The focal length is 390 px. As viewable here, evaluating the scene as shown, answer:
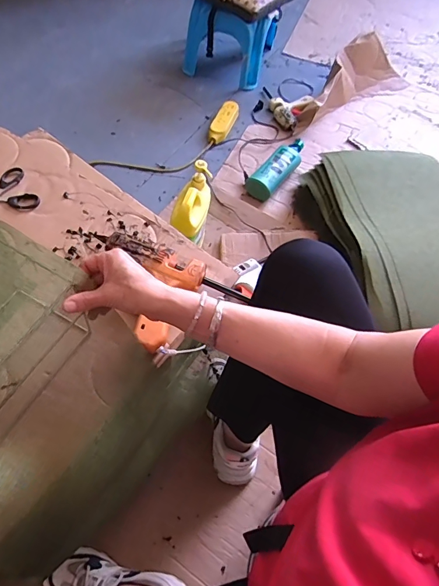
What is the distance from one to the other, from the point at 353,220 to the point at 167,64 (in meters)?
1.014

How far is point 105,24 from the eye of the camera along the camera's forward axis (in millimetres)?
1645

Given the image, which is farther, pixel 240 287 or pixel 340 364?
pixel 240 287

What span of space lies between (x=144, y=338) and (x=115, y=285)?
0.117 meters

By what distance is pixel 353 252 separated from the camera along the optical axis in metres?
0.960

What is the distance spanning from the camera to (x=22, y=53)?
1350 millimetres

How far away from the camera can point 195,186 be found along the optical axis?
0.926 metres

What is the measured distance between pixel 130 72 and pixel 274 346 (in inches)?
56.48

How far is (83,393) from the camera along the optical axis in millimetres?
515

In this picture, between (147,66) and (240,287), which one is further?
(147,66)

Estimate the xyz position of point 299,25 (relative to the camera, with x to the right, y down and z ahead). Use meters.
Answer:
(0.323, -1.120, 1.817)

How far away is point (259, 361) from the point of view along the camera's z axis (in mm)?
443

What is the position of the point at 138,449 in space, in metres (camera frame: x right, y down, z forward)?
(-0.127, 0.242, 0.578)

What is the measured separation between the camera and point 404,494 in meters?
0.261

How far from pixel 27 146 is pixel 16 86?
72.1cm

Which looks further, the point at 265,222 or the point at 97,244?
the point at 265,222

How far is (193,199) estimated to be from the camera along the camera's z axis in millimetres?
889

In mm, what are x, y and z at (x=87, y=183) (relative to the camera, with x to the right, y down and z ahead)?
(-238, -190, 695)

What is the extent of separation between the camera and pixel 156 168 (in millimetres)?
1230

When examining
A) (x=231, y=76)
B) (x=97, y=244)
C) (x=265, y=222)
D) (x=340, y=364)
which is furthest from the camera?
(x=231, y=76)

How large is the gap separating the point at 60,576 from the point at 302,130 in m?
1.379

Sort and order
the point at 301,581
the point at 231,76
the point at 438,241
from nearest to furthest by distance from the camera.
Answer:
the point at 301,581 < the point at 438,241 < the point at 231,76

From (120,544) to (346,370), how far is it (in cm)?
56.1
